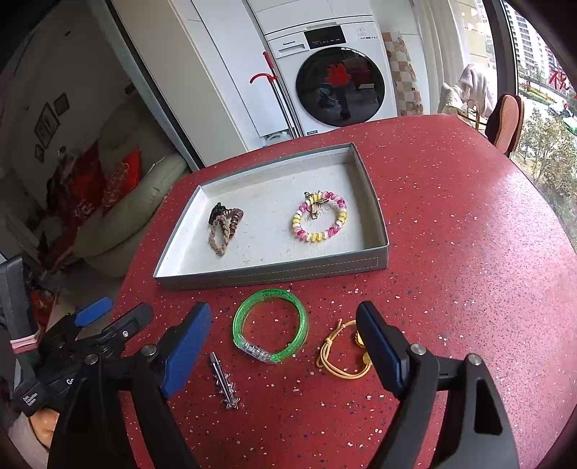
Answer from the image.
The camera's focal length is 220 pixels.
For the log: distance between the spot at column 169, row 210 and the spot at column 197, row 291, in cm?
28.9 cm

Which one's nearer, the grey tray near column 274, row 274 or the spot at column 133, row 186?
the grey tray near column 274, row 274

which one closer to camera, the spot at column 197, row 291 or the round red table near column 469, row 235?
the round red table near column 469, row 235

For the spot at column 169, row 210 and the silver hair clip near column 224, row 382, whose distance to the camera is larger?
the spot at column 169, row 210

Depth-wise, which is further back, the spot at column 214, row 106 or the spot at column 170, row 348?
the spot at column 214, row 106

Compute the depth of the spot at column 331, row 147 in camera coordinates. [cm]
31.8 cm

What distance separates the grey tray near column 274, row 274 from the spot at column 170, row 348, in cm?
15.5 cm

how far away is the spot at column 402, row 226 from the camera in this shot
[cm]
22.6 cm

